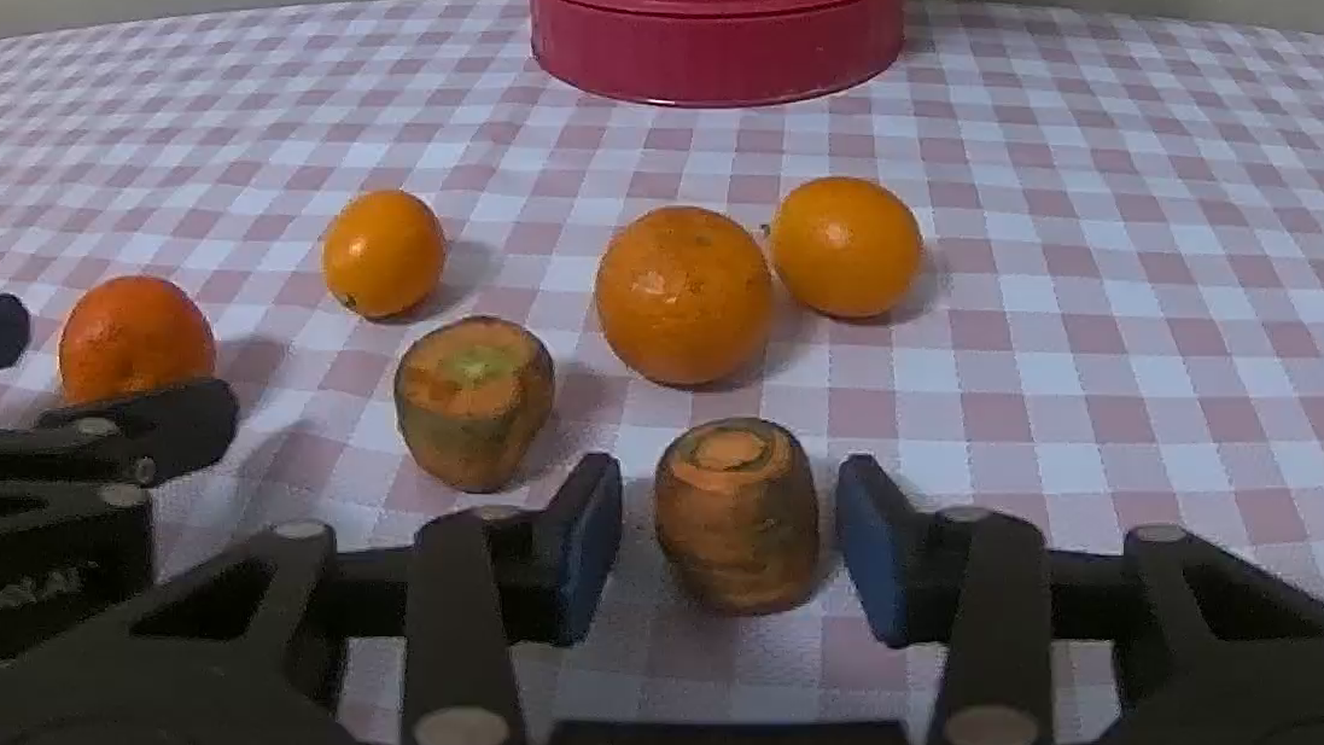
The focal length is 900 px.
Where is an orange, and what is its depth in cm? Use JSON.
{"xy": [681, 278], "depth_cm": 18.5}
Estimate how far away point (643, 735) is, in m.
0.057
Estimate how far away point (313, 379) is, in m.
0.200
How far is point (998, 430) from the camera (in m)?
0.186
